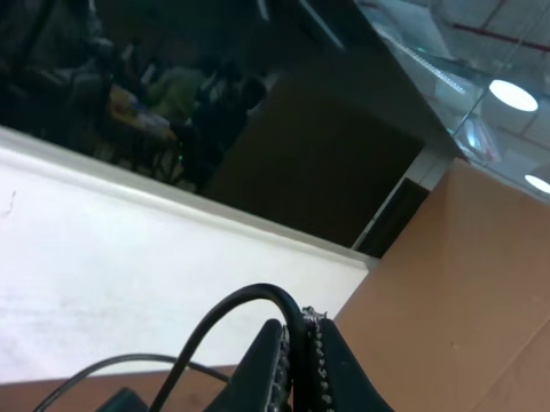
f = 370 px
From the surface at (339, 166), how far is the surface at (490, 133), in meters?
3.043m
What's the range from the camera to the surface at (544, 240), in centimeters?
83.0cm
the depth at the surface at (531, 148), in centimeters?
309.8cm
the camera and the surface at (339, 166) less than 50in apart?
Yes
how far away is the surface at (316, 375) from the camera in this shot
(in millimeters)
69mm
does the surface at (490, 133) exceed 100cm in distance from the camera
Yes
